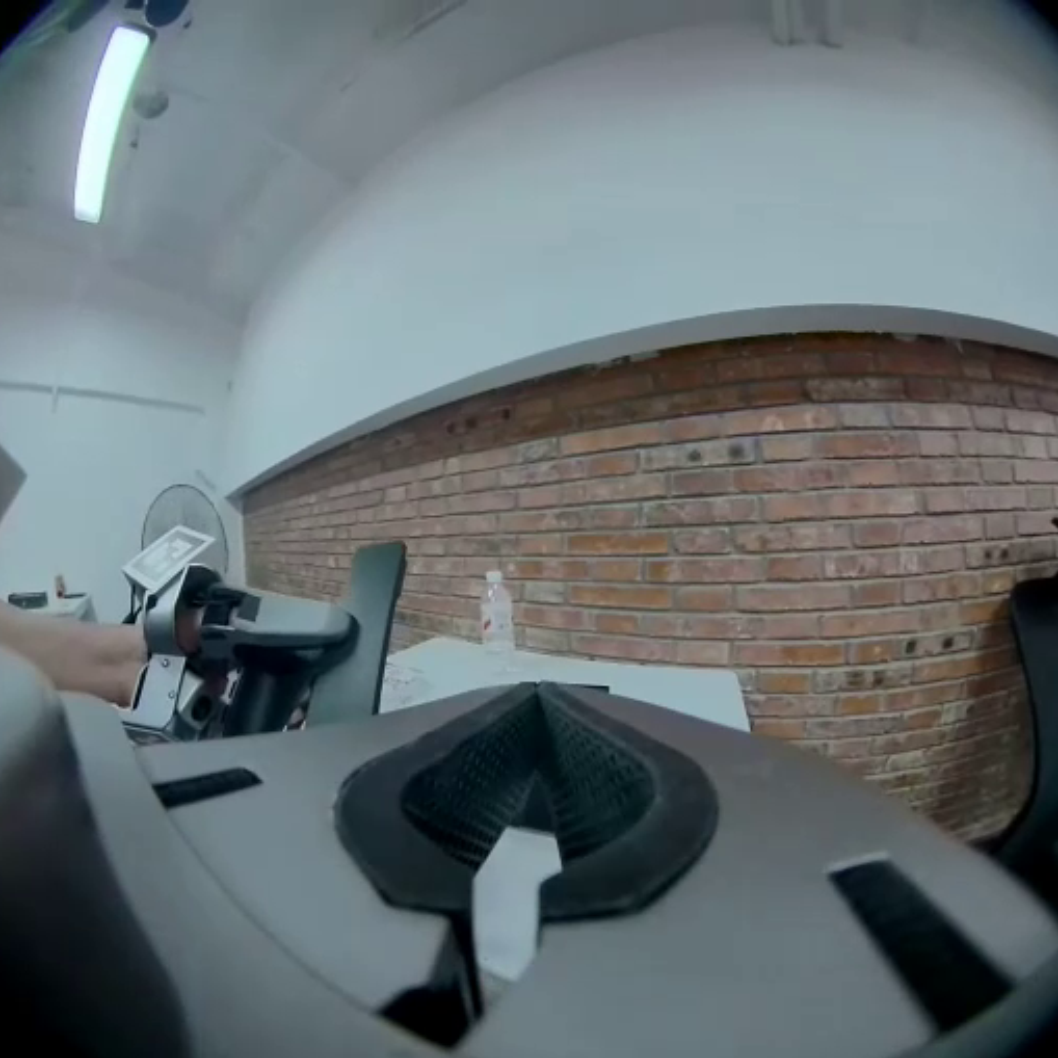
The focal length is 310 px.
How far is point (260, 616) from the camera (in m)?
0.156
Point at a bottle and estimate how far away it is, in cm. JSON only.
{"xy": [495, 612], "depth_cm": 63.9}
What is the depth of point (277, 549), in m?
1.579
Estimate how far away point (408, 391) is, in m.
0.789
